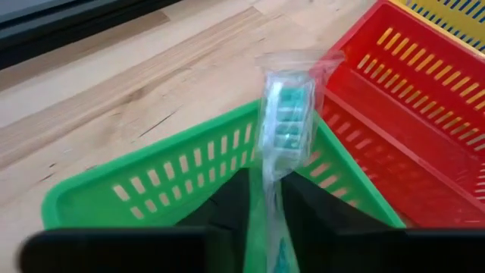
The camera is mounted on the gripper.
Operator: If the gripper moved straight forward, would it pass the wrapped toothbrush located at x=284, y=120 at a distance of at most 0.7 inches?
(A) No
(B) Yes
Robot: (A)
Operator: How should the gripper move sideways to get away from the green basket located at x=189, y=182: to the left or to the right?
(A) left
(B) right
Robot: (B)
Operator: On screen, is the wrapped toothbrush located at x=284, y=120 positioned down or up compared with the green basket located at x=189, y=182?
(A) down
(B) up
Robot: (B)
